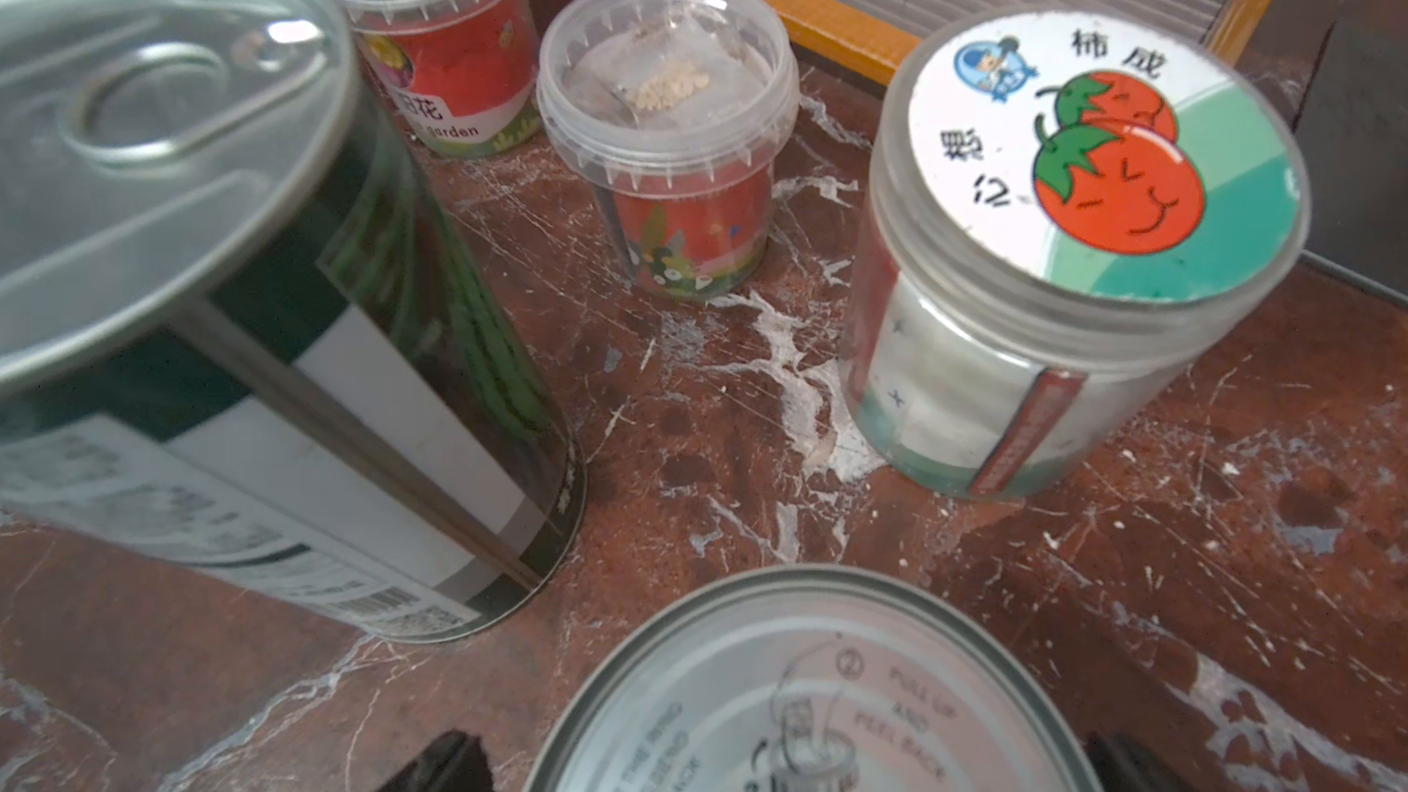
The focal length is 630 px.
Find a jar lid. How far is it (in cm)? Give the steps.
Position in the image: (1107, 156)
Edge pixels: (915, 77), (1298, 241)
Span in the image = √((1298 − 915)² + (241 − 77)²) = 417 px
Real span ≈ 7.8 cm
Distance = focal length × real span / span in the image = 630 × 7.8 / 417 = 11.8 cm
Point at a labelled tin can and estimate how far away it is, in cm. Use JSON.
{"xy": [224, 372], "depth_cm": 7.3}
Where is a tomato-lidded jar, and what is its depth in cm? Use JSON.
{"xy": [1089, 215], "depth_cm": 11.6}
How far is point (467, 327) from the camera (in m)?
0.111
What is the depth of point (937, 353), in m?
0.134
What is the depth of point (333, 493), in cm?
9.6
